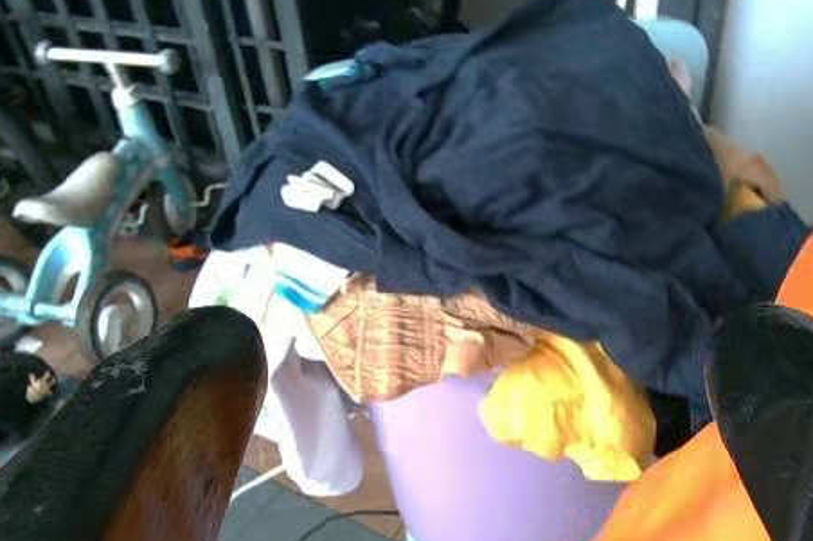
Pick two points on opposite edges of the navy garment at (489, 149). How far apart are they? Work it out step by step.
Physical size ≈ 27.7 cm
Edge pixels: (307, 84), (715, 230)
Size in pixels = √((715 - 307)² + (230 - 84)²) = 433 px
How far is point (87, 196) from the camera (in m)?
1.220
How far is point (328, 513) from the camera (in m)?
1.007
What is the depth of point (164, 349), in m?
0.078
